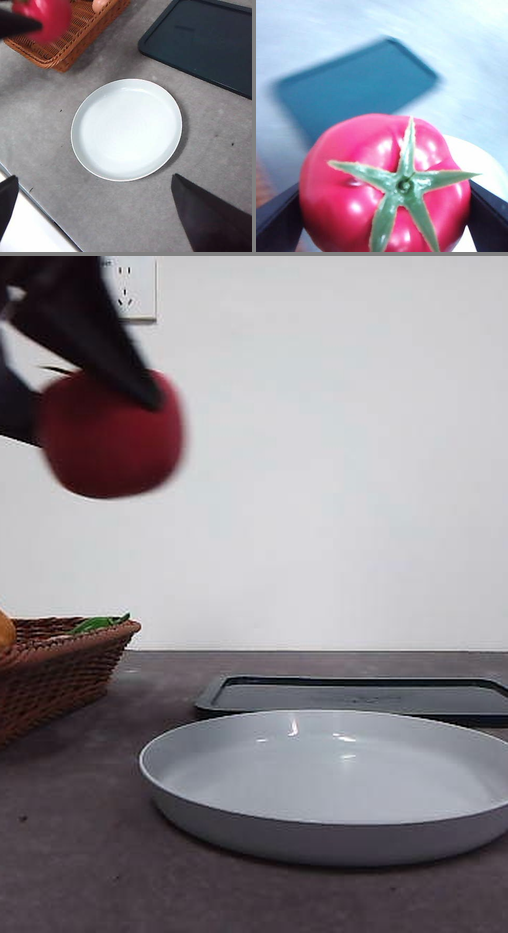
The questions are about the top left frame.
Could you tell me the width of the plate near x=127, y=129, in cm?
Best guess: 18.5 cm.

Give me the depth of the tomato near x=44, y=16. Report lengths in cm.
Roughly 29.1 cm from the viewpoint.

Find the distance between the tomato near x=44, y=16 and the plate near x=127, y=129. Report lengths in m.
Somewhere around 0.214 m.

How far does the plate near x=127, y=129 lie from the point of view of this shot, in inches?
15.8 in.

